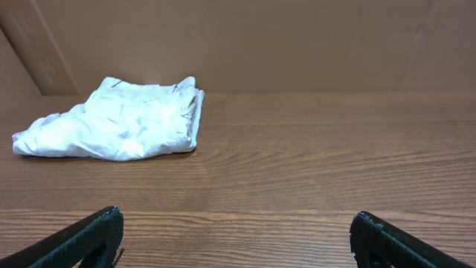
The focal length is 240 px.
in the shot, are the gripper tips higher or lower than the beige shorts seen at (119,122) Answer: Lower.
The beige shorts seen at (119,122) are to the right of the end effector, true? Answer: Nope.
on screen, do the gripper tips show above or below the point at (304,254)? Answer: Above.
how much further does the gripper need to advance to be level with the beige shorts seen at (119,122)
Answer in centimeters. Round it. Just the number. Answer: 31
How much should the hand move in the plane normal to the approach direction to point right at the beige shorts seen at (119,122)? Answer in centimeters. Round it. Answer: left 21, down 9
